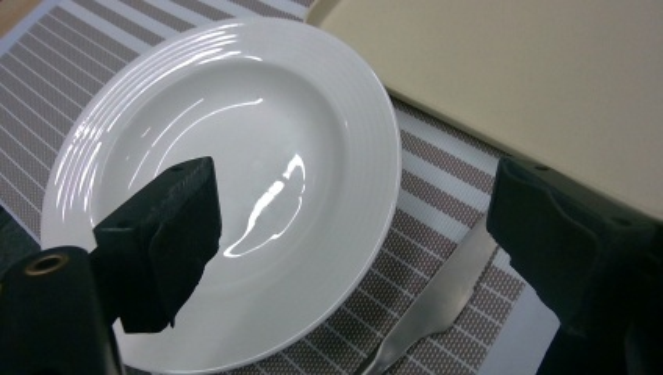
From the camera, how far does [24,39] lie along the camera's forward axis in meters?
0.313

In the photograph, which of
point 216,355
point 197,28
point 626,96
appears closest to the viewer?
point 216,355

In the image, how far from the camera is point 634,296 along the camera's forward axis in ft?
0.213

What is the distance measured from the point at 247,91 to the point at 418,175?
126 millimetres

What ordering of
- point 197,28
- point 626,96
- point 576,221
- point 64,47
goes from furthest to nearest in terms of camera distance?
point 64,47, point 197,28, point 626,96, point 576,221

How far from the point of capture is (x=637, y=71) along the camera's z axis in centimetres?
20.1

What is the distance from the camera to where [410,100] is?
0.210 metres

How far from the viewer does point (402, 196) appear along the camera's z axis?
0.656 ft

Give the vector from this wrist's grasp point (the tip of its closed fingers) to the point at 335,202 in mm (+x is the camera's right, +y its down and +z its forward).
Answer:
(-3, 12, 74)

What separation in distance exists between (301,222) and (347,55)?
0.102 metres

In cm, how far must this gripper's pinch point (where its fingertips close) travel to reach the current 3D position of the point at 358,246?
6.4

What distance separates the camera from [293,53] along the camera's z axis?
213mm

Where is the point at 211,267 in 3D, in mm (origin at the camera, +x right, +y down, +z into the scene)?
(-69, 46, 195)

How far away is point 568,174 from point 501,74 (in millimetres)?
75

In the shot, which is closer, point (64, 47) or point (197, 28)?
point (197, 28)

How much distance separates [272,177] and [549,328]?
0.555ft

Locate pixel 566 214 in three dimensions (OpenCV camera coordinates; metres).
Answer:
(0.051, 0.006, 0.073)

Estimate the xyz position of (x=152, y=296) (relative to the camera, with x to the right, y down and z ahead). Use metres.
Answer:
(-0.035, 0.021, 0.067)

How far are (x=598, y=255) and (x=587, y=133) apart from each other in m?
0.163

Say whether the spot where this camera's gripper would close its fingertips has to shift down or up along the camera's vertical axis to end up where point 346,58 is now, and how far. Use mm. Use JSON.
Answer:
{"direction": "up", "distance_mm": 71}

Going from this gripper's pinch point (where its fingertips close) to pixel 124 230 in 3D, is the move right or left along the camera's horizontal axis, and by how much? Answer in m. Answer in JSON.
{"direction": "left", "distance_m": 0.043}

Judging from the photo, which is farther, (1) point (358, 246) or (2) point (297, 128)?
(2) point (297, 128)

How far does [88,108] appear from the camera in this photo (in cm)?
22.3

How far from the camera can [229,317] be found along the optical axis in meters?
0.170

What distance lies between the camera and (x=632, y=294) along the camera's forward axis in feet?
0.213

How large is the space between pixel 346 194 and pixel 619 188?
144mm

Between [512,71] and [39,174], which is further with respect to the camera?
[39,174]
